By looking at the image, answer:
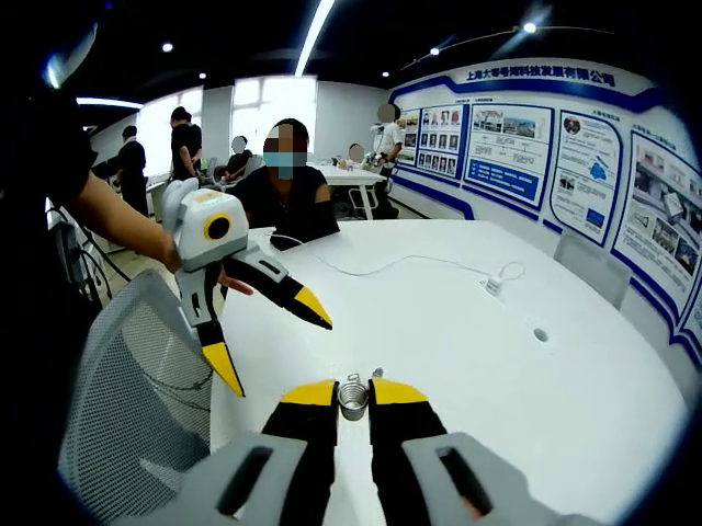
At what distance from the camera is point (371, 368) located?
1.020 ft

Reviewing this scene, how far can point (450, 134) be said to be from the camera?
2.586 m

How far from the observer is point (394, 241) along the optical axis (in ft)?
2.364

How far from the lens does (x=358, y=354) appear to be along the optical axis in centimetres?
33.3

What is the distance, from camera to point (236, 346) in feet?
1.046

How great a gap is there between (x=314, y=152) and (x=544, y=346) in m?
4.637

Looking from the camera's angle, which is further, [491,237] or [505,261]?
[491,237]

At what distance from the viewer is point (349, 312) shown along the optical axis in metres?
0.417

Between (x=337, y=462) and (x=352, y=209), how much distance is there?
2552 millimetres

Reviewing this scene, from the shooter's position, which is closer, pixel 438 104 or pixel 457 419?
pixel 457 419

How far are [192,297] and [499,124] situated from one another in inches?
113.27

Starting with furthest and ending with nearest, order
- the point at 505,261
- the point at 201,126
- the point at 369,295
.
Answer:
the point at 201,126 > the point at 505,261 > the point at 369,295

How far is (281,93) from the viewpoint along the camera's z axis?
3.280 metres

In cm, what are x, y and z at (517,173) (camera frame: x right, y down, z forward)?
(166.6, -100.4, 178.9)

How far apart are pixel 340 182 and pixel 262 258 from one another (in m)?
2.057

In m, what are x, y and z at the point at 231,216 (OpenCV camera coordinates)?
(-0.111, -0.050, 0.185)

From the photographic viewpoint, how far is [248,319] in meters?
0.377
